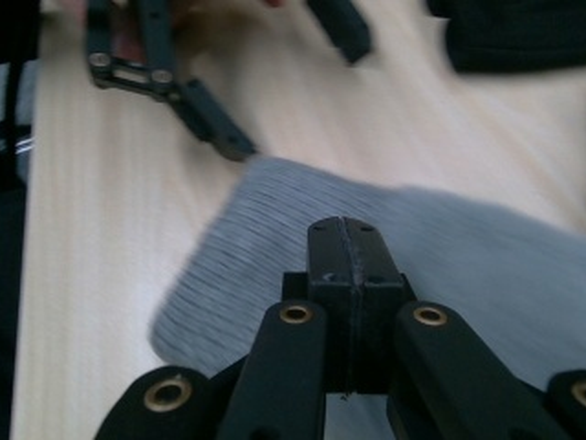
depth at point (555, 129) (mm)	172
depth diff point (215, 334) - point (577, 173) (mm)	-25
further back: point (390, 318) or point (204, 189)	point (204, 189)
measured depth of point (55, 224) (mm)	188
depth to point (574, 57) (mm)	179
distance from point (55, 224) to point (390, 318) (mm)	173
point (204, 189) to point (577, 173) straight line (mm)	159
